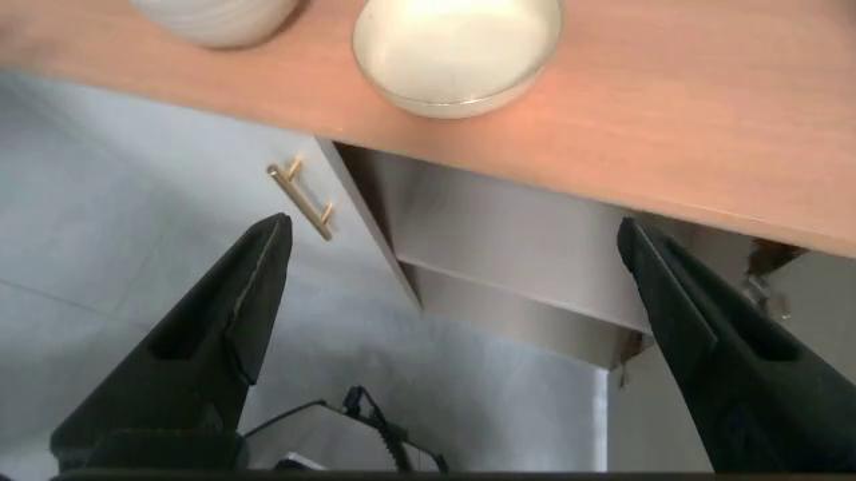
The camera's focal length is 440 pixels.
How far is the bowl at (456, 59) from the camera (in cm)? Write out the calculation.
True size ≈ 13.1 cm
Edges: (356, 59), (547, 59)
Apparent size = 547 − 356 = 191 px
Distance = focal length × true size ÷ apparent size = 440 × 13.1 ÷ 191 = 30.2 cm
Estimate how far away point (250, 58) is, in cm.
36.1
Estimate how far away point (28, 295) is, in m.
0.635
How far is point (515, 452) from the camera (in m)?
0.909
